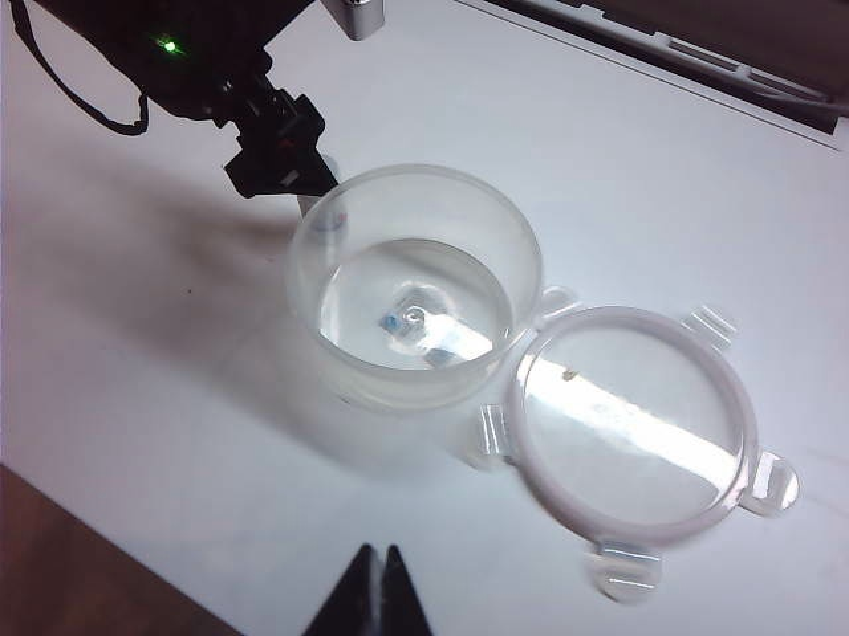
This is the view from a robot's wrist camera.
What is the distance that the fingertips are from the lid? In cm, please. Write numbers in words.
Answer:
Thirty-three centimetres
